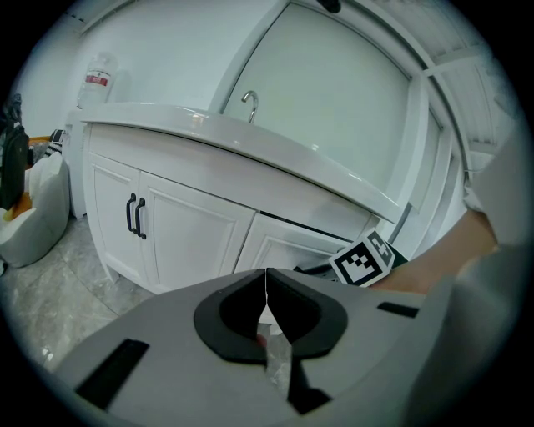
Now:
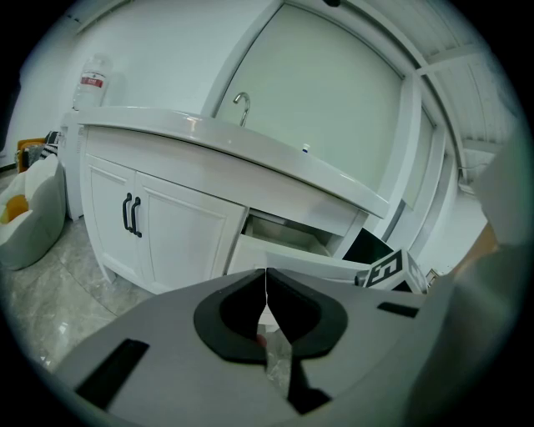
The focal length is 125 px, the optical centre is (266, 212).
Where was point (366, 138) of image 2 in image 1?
[374, 137]
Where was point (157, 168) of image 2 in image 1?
[161, 167]
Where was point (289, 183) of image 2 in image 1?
[299, 184]
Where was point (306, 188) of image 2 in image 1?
[317, 190]
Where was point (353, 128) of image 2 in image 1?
[361, 127]
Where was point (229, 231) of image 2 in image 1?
[239, 235]
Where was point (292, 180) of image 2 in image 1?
[303, 181]
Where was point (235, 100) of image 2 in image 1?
[243, 99]
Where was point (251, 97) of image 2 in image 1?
[259, 96]
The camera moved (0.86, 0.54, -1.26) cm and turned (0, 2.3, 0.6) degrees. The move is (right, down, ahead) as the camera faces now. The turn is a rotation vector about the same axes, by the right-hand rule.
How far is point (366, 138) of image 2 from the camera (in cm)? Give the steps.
Match in image 1: (374, 137)
Lens distortion: too large to triangulate
Depth by eye ≈ 83.7 cm
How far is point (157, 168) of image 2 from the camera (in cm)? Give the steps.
Match in image 1: (161, 167)
Lens distortion: too large to triangulate
Depth by eye ≈ 22.5 cm
